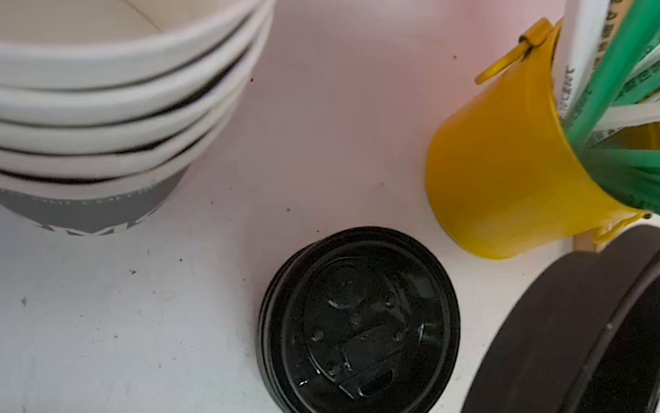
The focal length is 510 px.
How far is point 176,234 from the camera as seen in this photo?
0.259 m

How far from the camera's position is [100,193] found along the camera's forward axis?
160 mm

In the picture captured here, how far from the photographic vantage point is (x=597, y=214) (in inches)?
8.51

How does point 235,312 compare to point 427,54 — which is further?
point 427,54

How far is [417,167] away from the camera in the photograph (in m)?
0.310

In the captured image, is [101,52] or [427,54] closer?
[101,52]

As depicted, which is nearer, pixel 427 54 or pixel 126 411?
pixel 126 411

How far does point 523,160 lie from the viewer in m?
0.230

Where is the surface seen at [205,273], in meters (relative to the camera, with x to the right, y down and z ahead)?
(-0.052, 0.030, 0.259)

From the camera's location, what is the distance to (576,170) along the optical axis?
205 millimetres

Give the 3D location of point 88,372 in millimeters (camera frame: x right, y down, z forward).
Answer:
(-91, 63, 236)

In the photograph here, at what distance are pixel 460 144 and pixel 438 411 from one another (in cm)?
14.0

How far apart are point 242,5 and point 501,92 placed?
179mm

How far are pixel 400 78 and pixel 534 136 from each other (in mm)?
120

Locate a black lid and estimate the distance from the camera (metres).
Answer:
[551,391], 0.077 metres

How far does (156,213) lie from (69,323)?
53 mm

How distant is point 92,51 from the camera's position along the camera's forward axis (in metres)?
0.091

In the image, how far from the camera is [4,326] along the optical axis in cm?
23.3
